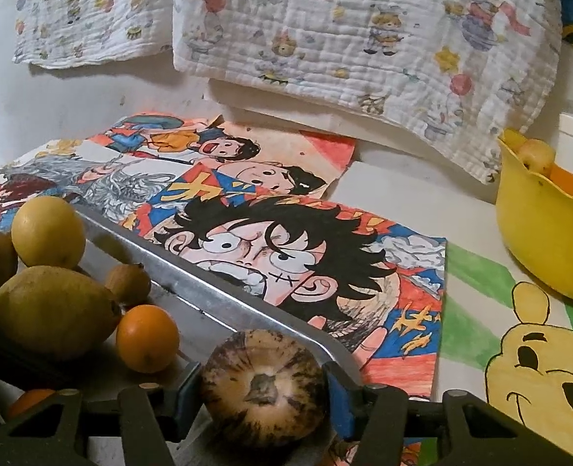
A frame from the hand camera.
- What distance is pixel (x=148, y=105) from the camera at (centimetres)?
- Approx. 57.0 centimetres.
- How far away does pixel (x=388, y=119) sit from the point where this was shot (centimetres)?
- Approx. 40.9 centimetres.
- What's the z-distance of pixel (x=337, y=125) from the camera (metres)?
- Approx. 0.452 metres.
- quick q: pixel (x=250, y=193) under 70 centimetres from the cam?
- Yes.
